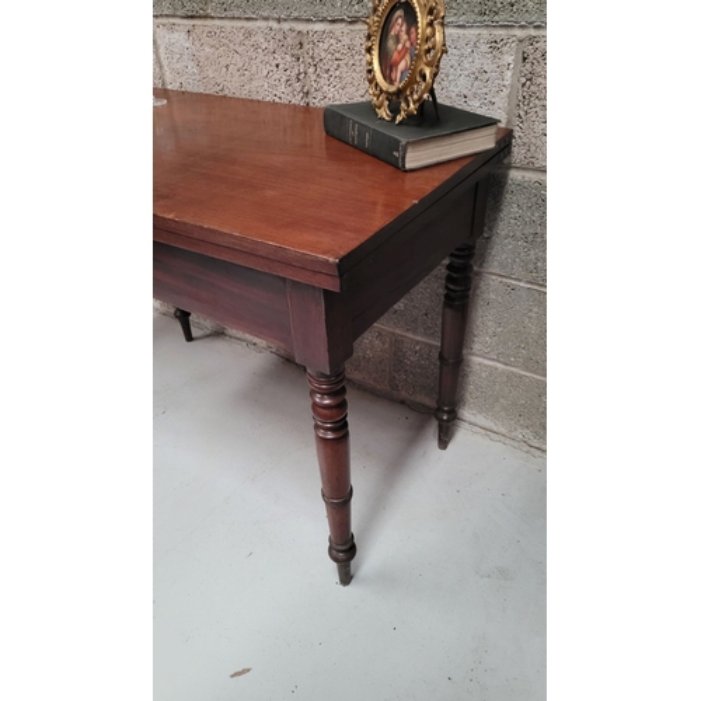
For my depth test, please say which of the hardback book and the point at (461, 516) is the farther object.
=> The point at (461, 516)
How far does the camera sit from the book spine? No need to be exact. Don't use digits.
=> One hundred nineteen centimetres
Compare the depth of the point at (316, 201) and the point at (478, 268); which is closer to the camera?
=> The point at (316, 201)
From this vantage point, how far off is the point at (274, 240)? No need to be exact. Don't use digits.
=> Ninety-five centimetres
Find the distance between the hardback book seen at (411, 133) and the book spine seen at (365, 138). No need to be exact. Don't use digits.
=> Ten centimetres
